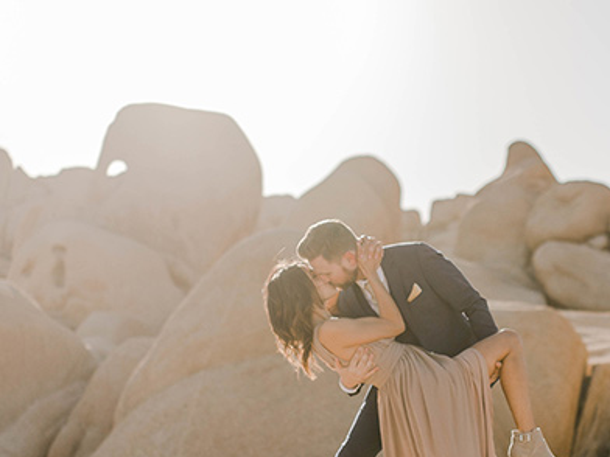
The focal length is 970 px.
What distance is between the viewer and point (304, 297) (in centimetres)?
461

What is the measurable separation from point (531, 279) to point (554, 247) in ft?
3.50

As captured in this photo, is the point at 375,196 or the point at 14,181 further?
the point at 14,181

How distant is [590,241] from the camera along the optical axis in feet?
84.5

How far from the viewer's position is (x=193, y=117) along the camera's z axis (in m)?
24.8

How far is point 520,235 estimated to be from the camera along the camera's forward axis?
27.3 m

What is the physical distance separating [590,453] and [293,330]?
7829mm

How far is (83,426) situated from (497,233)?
55.2 ft

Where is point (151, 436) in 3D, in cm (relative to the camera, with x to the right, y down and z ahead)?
(-173, 237, 1115)

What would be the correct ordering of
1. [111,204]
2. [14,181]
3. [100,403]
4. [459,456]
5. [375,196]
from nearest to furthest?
[459,456]
[100,403]
[375,196]
[111,204]
[14,181]

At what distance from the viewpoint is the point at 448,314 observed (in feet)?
16.2

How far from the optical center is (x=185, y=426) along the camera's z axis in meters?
11.0

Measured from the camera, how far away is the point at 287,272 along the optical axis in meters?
4.69

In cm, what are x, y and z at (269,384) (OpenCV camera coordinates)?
(-40, 181, 1123)

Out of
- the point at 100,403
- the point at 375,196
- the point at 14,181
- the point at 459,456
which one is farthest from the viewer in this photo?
the point at 14,181

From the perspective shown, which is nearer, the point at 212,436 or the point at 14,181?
the point at 212,436

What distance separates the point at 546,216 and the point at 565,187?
1230mm

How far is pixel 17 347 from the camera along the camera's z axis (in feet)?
43.7

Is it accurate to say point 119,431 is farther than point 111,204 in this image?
No

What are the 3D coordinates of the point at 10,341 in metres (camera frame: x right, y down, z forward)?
(-3.88, 1.51, 13.24)

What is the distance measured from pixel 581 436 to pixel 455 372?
761 cm

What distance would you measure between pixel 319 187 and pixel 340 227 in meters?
14.0

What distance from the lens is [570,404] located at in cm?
1130
